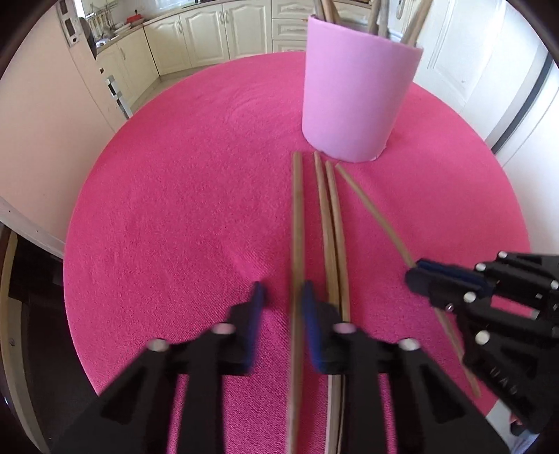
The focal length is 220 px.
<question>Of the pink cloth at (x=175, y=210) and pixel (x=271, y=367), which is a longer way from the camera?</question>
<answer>pink cloth at (x=175, y=210)</answer>
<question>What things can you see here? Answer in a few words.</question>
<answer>Thin sticks, a cup, a pink surface, black robot fingers, cabinets</answer>
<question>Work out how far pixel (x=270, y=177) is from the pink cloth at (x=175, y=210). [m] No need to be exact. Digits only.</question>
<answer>0.08</answer>
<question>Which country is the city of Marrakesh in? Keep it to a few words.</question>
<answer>It's in Morocco</answer>
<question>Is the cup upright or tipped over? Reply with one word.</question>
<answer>Upright</answer>
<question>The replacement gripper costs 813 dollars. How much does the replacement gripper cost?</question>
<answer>The replacement gripper costs 813 dollars.</answer>
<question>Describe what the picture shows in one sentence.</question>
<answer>Black robotic fingers reach over a bright pink surface where several thin sticks lie near a pink cup holding more sticks.</answer>
